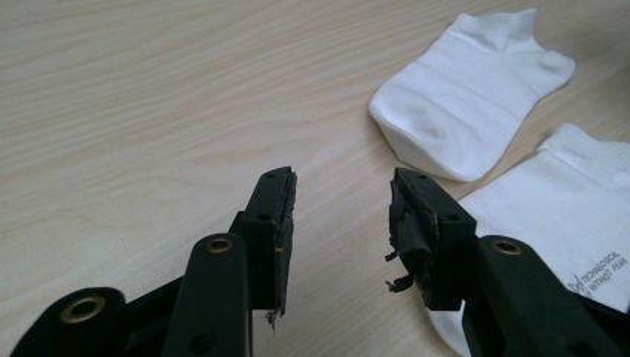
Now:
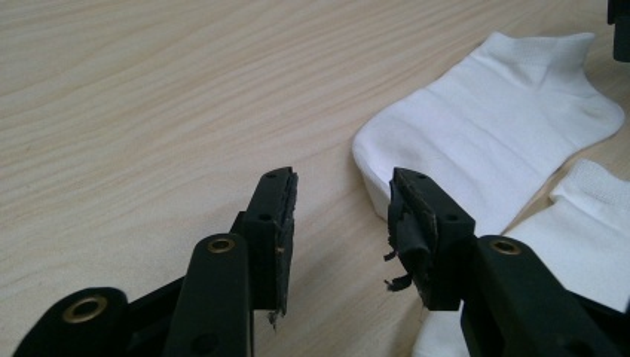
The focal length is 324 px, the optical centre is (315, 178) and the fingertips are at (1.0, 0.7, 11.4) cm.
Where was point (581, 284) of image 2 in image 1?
[561, 216]
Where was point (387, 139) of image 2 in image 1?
[395, 101]
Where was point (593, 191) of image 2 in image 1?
[573, 147]
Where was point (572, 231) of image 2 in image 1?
[554, 175]
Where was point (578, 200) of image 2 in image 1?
[561, 154]
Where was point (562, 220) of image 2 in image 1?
[546, 167]
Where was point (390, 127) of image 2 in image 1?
[395, 93]
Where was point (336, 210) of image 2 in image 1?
[357, 154]
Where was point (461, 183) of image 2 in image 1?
[460, 128]
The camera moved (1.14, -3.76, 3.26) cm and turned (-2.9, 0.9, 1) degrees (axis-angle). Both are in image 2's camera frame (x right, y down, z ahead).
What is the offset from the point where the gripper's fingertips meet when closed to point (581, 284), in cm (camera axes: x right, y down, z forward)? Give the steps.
Match in image 1: (561, 216)
Lens distortion: small
Without the rotation = (561, 216) rotated by (2.9, -0.9, -1) degrees = (553, 195)
Disparity in y = 195 − 284 = -89 px
Pixels from centre = 195 − 178 = 17 px
Depth = (focal length × move down − pixels from centre × move ahead) / disparity = (324 × (-3.76) − 17 × 3.26) / (-89) = (-1218.24 − 55.42) / (-89) = -1273.66 / (-89) = 14.3 cm
Right of the camera ≈ 11.9 cm
Down from the camera ≈ 4.8 cm
Offset = (right, down, depth) − fingertips = (11.9, 4.8, 14.3) − (1.0, 0.7, 11.4) = (10.9, 4.1, 2.9) cm
Between the fingers? no
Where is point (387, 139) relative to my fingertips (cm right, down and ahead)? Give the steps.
Match in image 1: (395, 101)
Lens distortion: small
Without the rotation = (395, 101) rotated by (2.9, -0.9, -1) degrees = (389, 82)
Disparity in y = 82 − 139 = -57 px
Pixels from centre = 82 − 178 = -96 px
Depth = (focal length × move down − pixels from centre × move ahead) / disparity = (324 × (-3.76) − (-96) × 3.26) / (-57) = (-1218.24 − (-312.96)) / (-57) = -905.28 / (-57) = 15.9 cm
Right of the camera = (x − centre x) × depth / focal length = (387 − 315) × 15.9 / 324 = 3.5 cm
Down from the camera = (y − centre y) × depth / focal length = (139 − 178) × 15.9 / 324 = -1.9 cm
Offset = (right, down, depth) − fingertips = (3.5, -1.9, 15.9) − (1.0, 0.7, 11.4) = (2.5, -2.6, 4.5) cm
Between the fingers? no
